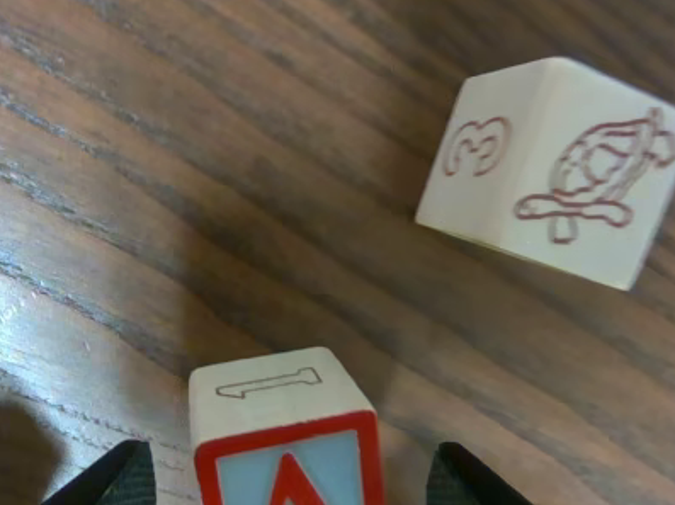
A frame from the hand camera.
sideways move needed to align with the block at (563,153)? A rough figure will do. Answer in a sentence.
Answer: To be in line with the block at (563,153), the fingertips should slide 4 centimeters to the right.
Say the depth of the block at (563,153). A rough figure will do. Answer in a sentence.
Answer: The scene depth at the block at (563,153) is 8 centimeters.
Which one, up or down in the camera frame, makes the tool point straight at the block at (563,153)? Answer in a sentence.
Answer: In the wrist camera image, pointing straight at the block at (563,153) requires the gripper to move up.
